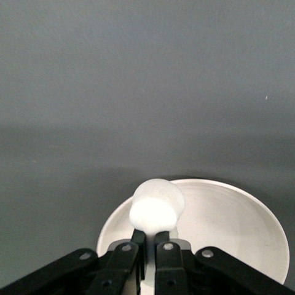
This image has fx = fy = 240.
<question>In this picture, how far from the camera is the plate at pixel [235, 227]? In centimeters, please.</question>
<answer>25.0 cm.</answer>
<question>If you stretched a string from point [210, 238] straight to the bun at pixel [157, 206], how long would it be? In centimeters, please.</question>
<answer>15.5 cm.</answer>
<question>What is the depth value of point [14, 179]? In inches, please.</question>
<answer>10.8 in.</answer>
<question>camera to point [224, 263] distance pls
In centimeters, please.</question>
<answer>10.0 cm.</answer>
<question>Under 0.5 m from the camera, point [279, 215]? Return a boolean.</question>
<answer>True</answer>
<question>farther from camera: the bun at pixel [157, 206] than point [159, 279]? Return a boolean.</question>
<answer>True</answer>
